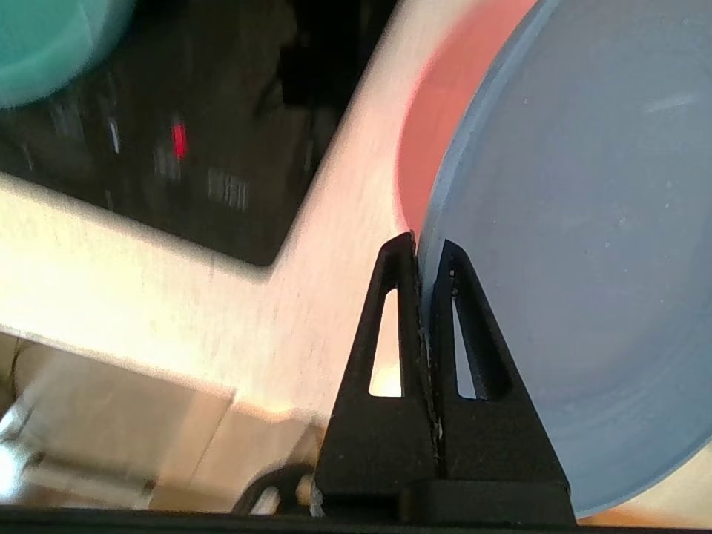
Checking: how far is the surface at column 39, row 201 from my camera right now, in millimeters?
250 millimeters.
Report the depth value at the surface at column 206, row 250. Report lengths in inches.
10.7 inches.
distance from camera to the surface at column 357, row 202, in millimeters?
265 millimeters.
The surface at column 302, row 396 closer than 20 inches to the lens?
Yes.
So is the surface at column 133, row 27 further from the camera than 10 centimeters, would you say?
Yes.
